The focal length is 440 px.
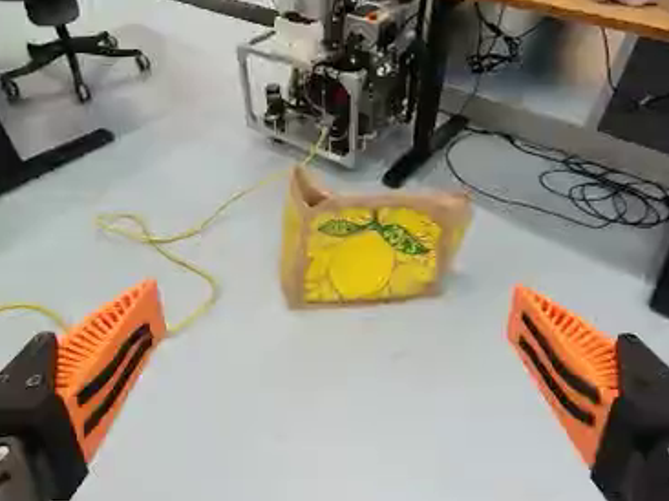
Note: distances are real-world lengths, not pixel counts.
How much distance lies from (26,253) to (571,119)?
1.91 m

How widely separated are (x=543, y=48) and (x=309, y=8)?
864 mm

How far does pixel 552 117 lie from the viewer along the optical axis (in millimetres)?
1633

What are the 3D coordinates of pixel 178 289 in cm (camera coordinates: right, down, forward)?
(-43.3, 10.5, 123.6)

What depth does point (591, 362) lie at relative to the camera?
13.5 cm

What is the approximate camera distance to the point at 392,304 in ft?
3.98

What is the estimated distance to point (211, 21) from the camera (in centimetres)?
268.4

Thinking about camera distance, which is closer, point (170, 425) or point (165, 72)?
point (170, 425)

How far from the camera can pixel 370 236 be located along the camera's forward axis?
112.5 cm

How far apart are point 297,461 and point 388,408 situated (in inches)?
8.87

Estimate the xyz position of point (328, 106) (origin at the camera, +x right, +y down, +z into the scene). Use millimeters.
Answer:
(-22, -519, 1530)

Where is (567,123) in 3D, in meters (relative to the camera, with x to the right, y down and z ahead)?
(0.884, -0.484, 1.614)

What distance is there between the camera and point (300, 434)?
3.227ft

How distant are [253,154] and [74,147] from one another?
685 mm

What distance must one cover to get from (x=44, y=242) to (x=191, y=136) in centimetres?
67.8

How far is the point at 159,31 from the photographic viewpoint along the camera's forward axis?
2554 mm

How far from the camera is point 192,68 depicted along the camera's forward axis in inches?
86.54

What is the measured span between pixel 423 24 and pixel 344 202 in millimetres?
823

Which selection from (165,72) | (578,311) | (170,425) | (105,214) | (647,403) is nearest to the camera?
(647,403)

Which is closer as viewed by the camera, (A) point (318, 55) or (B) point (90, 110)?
(A) point (318, 55)

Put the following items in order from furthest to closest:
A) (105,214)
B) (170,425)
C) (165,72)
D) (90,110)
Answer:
1. (165,72)
2. (90,110)
3. (105,214)
4. (170,425)

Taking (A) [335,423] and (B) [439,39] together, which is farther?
(B) [439,39]

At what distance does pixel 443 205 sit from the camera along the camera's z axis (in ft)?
3.54
